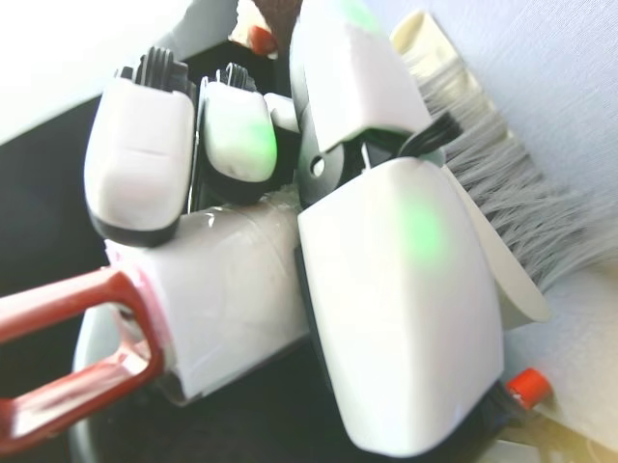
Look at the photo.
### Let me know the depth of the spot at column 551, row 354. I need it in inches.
Approximately 10.0 in.

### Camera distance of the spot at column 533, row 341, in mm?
Approximately 270 mm.

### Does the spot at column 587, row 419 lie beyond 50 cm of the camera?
No.

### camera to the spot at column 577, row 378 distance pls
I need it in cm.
Approximately 23.9 cm.

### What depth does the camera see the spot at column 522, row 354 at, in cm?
Approximately 29.8 cm.

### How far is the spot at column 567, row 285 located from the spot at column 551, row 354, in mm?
Approximately 94 mm.

